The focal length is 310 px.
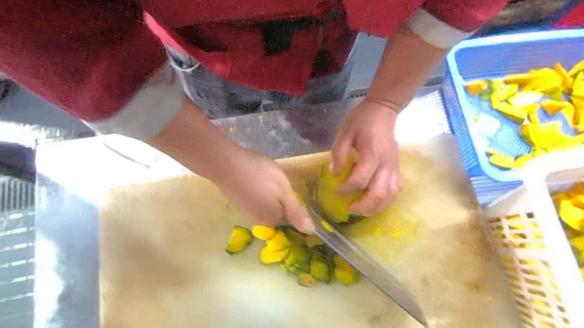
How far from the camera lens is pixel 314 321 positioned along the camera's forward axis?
0.419 m

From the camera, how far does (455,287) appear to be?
0.436m

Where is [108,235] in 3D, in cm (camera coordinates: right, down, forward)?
(-26.4, 10.3, 44.2)

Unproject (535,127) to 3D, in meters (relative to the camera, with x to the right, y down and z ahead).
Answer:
(0.402, -0.060, 0.507)

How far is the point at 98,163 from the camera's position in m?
0.481

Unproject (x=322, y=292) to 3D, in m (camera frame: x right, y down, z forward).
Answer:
(0.043, 0.179, 0.427)

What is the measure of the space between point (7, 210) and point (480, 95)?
1761 mm

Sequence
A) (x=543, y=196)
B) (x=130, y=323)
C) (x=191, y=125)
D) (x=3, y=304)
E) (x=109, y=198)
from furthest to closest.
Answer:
(x=3, y=304), (x=109, y=198), (x=130, y=323), (x=543, y=196), (x=191, y=125)

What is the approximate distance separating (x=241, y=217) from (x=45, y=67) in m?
0.289

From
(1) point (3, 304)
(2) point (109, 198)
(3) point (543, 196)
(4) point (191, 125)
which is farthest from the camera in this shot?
(1) point (3, 304)

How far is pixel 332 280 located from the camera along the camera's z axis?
1.383 ft

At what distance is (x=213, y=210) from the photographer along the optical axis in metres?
0.455

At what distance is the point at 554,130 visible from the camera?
19.61 inches

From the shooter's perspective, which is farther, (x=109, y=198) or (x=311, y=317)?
(x=109, y=198)

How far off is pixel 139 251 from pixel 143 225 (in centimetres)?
3.6

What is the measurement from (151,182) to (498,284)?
53.1cm

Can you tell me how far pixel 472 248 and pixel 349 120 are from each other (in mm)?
266

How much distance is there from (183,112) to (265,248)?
23.0cm

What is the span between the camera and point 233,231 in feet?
1.450

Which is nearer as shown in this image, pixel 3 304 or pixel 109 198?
pixel 109 198

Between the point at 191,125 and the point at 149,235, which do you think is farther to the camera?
the point at 149,235

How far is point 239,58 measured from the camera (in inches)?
15.03

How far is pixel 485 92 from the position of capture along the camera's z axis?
1.720 feet
